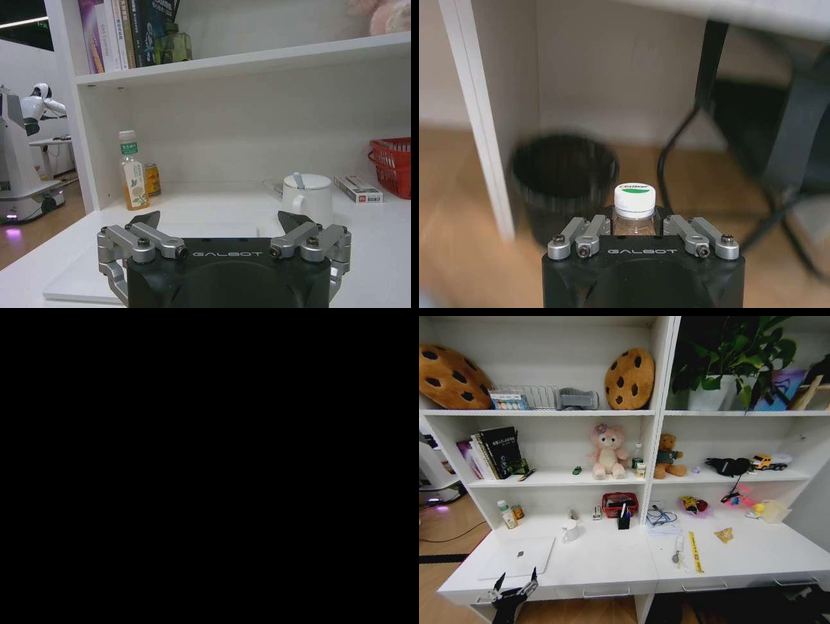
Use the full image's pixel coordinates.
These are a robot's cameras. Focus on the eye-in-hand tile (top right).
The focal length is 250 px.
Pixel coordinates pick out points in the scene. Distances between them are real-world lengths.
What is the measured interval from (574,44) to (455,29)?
50.1cm

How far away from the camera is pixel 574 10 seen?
76.6 cm

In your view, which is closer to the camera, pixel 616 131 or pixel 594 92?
pixel 594 92

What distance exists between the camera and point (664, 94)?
0.975m

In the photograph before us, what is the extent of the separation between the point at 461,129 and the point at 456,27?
75.3 cm

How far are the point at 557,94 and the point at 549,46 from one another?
0.557 ft

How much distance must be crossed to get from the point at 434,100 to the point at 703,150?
3.673 ft

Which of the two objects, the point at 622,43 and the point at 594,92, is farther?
the point at 594,92

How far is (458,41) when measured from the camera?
38.5cm

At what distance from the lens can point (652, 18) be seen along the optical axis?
808 mm

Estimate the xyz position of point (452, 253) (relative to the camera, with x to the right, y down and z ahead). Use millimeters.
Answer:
(-434, 253, 640)

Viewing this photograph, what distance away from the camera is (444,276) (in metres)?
0.596

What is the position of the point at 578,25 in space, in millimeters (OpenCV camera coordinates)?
(-137, -414, 796)

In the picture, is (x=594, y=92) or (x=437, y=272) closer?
(x=437, y=272)

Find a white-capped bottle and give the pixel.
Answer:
(634, 208)

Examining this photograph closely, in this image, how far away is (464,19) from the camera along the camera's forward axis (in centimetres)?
36.7

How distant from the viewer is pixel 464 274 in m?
0.606

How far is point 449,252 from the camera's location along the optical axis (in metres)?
0.640
